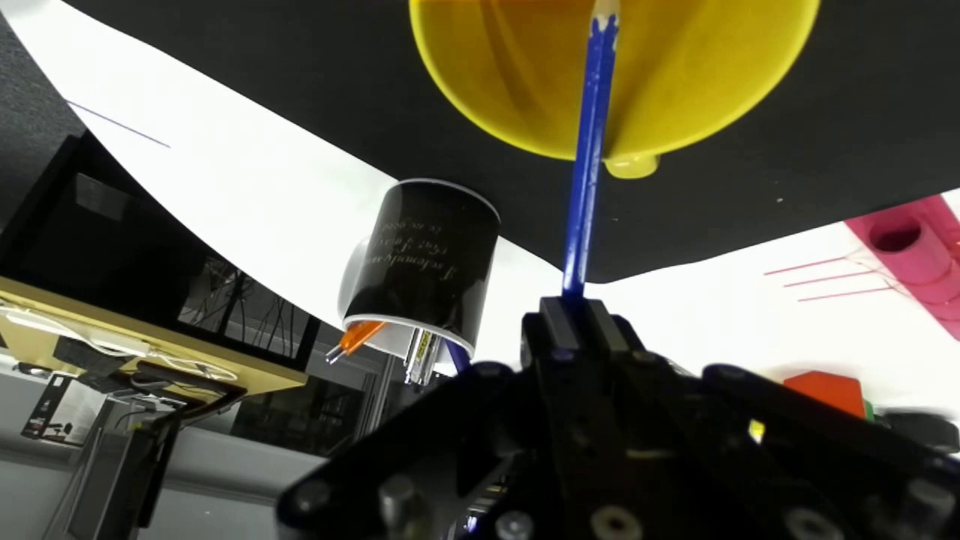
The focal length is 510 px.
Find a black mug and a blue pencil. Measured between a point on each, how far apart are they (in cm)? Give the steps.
Black mug: pixel (428, 259), depth ≈ 31.4 cm
Blue pencil: pixel (604, 23), depth ≈ 13.2 cm
Difference across the image ≈ 8.4 cm
Depth difference = 31.4 − 13.2 = 18.2 cm
Straight-line distance = √(difference across the image² + depth difference²) = √(8.4² + 18.2²) = 20.0 cm
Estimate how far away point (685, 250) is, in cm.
36.1
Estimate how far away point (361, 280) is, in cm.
32.6
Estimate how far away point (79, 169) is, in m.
1.069
